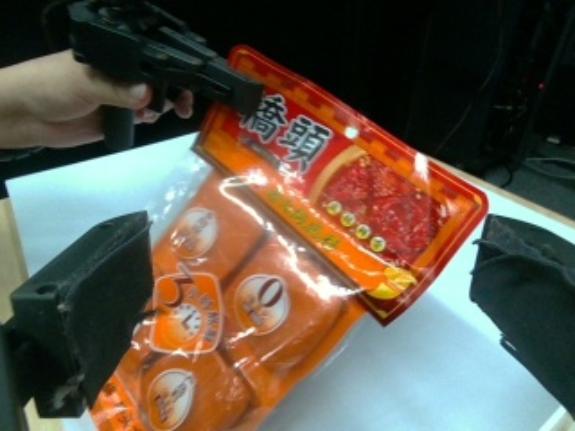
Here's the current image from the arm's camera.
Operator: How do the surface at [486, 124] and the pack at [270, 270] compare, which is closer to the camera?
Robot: pack at [270, 270]
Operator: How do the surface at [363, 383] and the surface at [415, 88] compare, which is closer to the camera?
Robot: surface at [363, 383]
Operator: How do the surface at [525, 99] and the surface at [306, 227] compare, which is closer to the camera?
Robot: surface at [306, 227]
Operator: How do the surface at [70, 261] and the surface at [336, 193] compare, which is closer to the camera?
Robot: surface at [70, 261]
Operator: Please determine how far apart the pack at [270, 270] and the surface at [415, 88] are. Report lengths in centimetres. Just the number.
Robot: 144.7
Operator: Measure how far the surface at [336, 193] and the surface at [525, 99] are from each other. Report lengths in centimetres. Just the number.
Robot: 174.4
